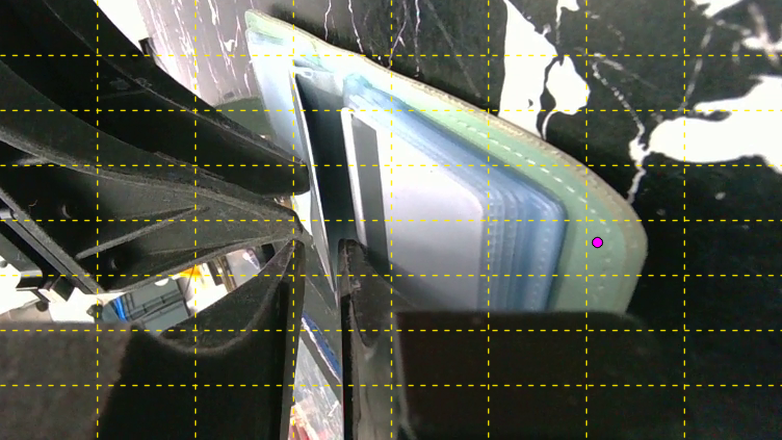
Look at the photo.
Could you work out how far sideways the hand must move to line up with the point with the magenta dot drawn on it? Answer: right by 47 mm
